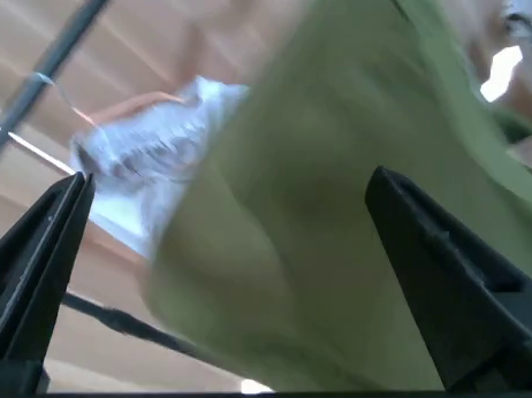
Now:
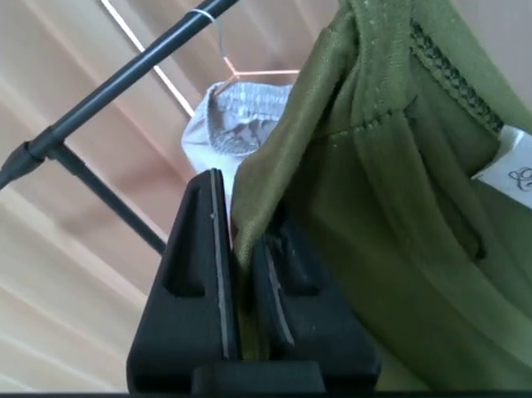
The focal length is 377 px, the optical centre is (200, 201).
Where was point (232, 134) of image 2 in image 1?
[113, 176]
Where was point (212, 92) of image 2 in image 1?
[78, 143]
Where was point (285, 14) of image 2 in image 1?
[124, 61]
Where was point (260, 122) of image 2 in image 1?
[129, 155]
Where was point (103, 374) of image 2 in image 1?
out of view
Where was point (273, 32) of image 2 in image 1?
[120, 79]
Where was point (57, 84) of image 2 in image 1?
out of view
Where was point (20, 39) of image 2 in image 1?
out of view
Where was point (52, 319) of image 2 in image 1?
out of view
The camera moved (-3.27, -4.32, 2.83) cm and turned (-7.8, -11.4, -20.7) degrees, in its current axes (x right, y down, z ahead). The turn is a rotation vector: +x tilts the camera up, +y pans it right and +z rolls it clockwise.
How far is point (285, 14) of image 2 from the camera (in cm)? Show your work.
Same point in image 1: (124, 61)
Lens distortion: small
With the camera's turn undone = (124, 61) rotated by (7.8, 11.4, 20.7) degrees = (263, -4)
Disparity in x = 263 − 285 = -22 px
Pixels from centre = 263 − 200 = 63 px
Depth = (focal length × move right − pixels from centre × move ahead) ÷ disparity = (377 × (-3.27) − 63 × 2.83) ÷ (-22) = (-1232.79 − 178.29) ÷ (-22) = -1411.08 ÷ (-22) = 64.1 cm
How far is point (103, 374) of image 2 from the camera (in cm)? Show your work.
Same point in image 1: out of view, so can't triangulate
Depth by eye ≈ 122.1 cm
